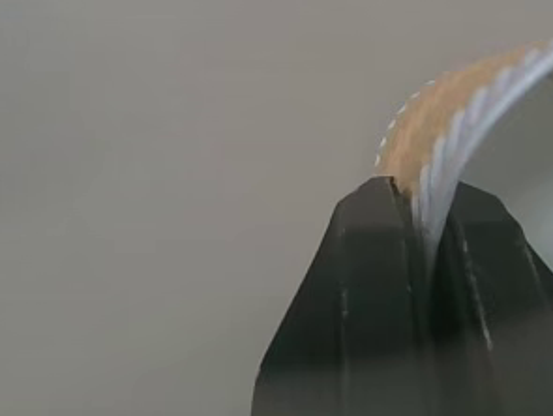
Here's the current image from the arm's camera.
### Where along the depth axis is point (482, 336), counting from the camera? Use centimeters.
6.5 centimeters

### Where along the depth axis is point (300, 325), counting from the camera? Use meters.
0.069 meters

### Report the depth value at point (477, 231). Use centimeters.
7.4 centimeters

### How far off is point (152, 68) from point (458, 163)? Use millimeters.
104 millimeters

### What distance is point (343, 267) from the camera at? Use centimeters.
7.1 centimeters

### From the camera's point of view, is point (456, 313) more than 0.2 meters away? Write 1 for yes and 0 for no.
0

